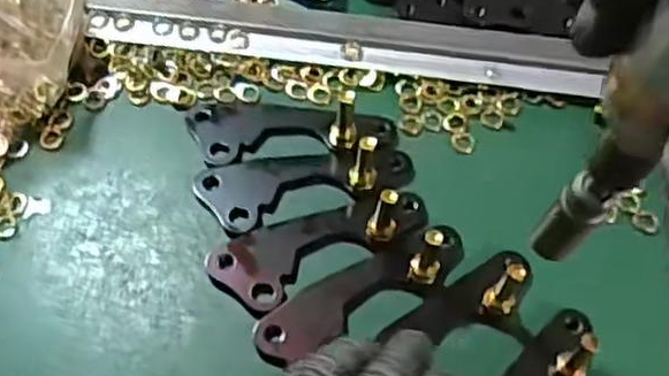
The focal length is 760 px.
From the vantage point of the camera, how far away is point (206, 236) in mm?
376

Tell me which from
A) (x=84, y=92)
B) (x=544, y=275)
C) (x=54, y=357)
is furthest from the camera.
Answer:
(x=84, y=92)

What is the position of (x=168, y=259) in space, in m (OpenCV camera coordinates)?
(-0.081, 0.035, 0.368)

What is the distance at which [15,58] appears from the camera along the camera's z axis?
399 mm

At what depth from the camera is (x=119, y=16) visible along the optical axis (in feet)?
1.45

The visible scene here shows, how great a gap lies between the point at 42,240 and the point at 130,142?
0.07 m

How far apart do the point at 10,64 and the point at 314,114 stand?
0.539 feet

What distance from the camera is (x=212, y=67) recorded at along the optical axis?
43.0cm

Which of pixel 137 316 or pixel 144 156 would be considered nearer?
pixel 137 316

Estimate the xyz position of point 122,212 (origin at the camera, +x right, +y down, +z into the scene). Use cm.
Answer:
(-10.7, 1.2, 38.1)

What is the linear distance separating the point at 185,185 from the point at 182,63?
0.267 feet

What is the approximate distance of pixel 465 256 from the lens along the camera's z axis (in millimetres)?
377

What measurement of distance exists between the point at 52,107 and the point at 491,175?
238mm

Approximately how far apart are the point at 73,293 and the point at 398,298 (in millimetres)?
155

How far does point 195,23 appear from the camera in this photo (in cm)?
44.1

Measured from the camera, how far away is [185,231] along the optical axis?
377mm

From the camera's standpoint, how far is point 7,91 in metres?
0.39

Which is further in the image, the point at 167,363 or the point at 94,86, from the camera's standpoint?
the point at 94,86

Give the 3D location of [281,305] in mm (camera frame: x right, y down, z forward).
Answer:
(-25, 55, 354)

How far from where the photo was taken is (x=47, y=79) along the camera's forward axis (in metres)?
0.40

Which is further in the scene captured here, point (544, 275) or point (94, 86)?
point (94, 86)

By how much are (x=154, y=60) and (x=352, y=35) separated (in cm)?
11.5

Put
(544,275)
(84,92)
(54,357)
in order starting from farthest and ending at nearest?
(84,92), (544,275), (54,357)
